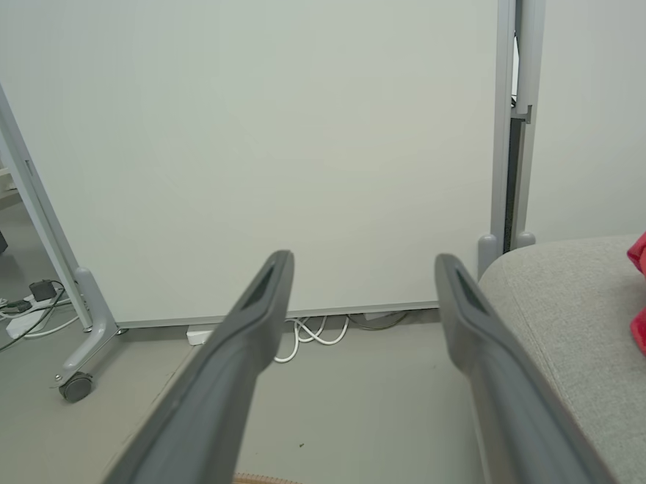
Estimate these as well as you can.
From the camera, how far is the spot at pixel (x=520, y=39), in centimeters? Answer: 58.5 centimeters.
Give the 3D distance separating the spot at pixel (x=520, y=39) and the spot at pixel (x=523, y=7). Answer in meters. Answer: 0.049 meters.
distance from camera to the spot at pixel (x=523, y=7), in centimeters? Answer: 56.2 centimeters.
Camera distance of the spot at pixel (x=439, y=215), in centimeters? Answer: 73.7 centimeters.
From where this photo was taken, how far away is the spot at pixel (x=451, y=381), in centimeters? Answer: 70.5 centimeters.
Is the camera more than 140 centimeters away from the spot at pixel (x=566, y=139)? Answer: No.
